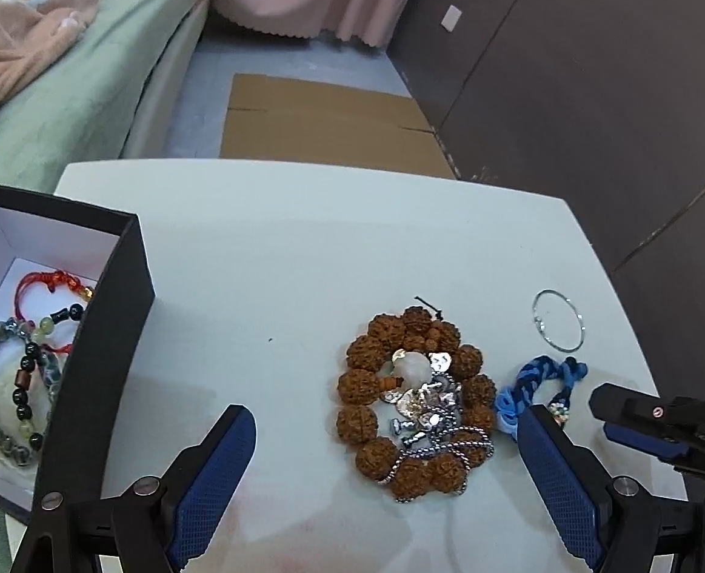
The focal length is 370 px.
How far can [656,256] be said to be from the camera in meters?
0.498

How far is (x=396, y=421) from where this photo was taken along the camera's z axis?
0.558 ft

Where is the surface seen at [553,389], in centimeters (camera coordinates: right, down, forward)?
(12.8, 6.6, 20.9)

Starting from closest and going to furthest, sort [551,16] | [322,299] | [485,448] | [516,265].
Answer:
1. [485,448]
2. [322,299]
3. [516,265]
4. [551,16]

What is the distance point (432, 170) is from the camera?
105.6cm

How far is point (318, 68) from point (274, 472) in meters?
1.422

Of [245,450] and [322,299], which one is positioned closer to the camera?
[245,450]

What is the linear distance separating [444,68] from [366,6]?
1.632 feet

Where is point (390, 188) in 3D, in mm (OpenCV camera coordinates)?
(26, -71, 263)

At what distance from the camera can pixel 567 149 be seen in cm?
68.2

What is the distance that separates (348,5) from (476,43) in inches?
24.31

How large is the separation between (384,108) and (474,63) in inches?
14.03

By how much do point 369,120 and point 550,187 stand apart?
2.044 ft

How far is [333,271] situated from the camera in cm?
21.0

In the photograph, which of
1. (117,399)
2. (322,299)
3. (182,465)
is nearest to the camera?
(182,465)

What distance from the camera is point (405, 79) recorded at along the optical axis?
133.9cm

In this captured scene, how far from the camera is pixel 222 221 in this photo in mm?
207

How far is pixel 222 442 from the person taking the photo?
8.8 centimetres

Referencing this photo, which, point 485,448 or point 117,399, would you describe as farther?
point 485,448

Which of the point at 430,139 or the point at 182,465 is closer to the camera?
the point at 182,465

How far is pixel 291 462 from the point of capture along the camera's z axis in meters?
0.149

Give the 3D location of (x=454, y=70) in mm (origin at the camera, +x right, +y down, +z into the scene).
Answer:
(316, -711, 1039)

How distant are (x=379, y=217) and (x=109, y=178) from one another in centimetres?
18.4
